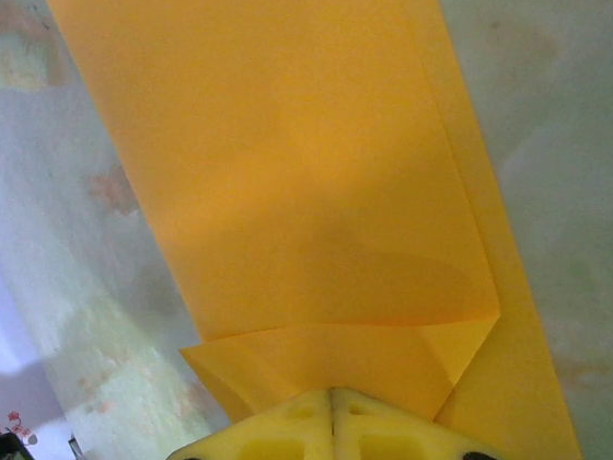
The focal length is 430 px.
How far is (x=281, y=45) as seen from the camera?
7.1 cm

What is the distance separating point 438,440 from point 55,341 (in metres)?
0.407

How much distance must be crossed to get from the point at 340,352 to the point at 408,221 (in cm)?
3.5

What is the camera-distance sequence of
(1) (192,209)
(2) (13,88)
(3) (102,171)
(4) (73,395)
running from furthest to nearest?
(4) (73,395), (2) (13,88), (3) (102,171), (1) (192,209)

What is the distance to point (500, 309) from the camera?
57 mm

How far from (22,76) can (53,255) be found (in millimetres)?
119

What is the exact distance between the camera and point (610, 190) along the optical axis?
44 millimetres

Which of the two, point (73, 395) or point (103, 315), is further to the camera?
point (73, 395)

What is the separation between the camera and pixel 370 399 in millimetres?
82

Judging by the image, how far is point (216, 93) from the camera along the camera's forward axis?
8.9cm

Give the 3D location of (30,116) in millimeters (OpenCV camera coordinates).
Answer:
(-125, -51, 199)

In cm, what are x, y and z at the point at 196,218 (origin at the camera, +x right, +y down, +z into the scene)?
(-2.9, -0.3, 11.3)

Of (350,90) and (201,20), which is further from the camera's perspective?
(201,20)

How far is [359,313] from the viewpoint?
7.9 centimetres

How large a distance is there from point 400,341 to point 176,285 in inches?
3.43

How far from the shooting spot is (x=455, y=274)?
0.200 ft

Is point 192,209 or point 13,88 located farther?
point 13,88

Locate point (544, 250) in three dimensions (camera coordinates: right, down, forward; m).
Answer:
(0.029, 0.002, 0.051)

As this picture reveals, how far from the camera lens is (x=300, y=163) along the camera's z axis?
0.255 ft

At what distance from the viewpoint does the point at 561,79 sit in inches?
1.74

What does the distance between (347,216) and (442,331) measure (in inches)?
0.96

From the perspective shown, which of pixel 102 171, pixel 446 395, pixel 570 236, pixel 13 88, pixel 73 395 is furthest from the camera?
pixel 73 395
